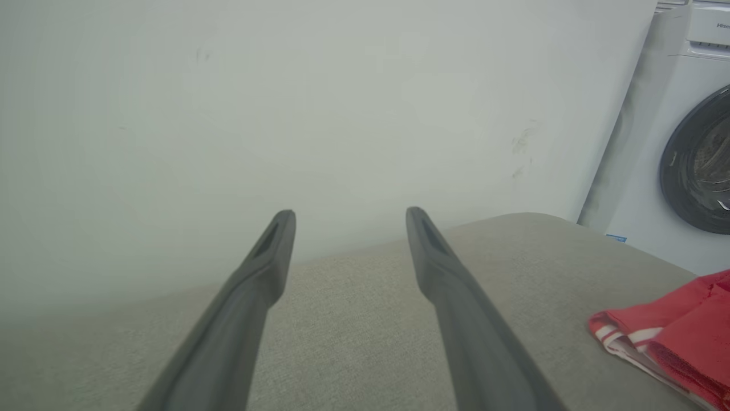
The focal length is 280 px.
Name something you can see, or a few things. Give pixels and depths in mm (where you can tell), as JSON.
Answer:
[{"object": "pale wall", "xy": [319, 115], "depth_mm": 459}, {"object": "garment", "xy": [678, 337]}, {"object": "white washing machine", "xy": [684, 143]}]

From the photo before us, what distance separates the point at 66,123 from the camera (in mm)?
321

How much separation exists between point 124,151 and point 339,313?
0.35 meters

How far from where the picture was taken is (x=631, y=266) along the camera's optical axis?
0.39 m

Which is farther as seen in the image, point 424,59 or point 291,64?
point 424,59

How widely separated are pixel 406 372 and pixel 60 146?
466 mm

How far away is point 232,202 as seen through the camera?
0.45 metres

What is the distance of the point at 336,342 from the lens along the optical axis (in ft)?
0.81

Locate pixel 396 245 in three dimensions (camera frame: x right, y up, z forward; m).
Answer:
(0.049, -0.074, 0.422)

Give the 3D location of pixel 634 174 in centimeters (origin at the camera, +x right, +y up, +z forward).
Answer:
(87.0, 6.9, 86.8)

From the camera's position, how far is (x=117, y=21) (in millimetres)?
310

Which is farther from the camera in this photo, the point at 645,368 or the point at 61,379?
the point at 645,368

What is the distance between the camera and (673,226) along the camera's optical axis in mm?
930

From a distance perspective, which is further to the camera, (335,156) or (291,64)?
(335,156)

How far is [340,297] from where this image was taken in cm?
30.4

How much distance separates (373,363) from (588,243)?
43.1 centimetres

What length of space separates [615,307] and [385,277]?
0.860ft

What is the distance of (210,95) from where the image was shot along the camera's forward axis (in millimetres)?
381
